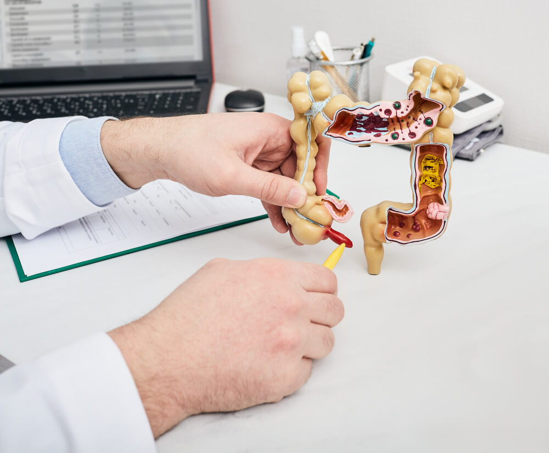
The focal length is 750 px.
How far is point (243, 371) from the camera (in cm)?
57.9
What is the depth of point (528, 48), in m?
0.88
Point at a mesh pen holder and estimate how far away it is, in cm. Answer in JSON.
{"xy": [346, 73], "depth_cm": 95.8}
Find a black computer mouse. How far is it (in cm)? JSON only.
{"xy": [245, 101], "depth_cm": 103.8}
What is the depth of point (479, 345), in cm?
62.2
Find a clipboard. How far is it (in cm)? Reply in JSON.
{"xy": [128, 207], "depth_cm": 83.2}
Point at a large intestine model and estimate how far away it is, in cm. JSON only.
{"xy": [378, 129], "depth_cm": 67.1}
